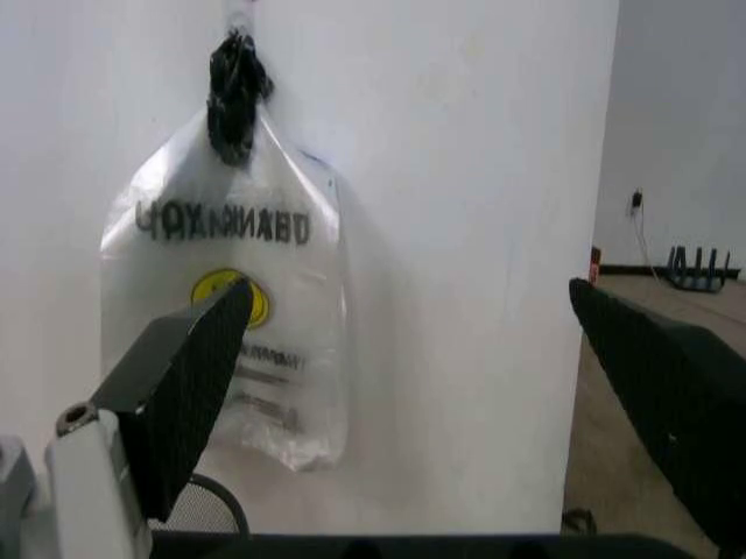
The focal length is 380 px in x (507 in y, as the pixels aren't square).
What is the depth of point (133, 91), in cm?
52.3
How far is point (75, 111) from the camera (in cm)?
52.8
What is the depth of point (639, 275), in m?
2.630
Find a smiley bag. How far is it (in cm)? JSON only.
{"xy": [226, 204], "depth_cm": 52.5}
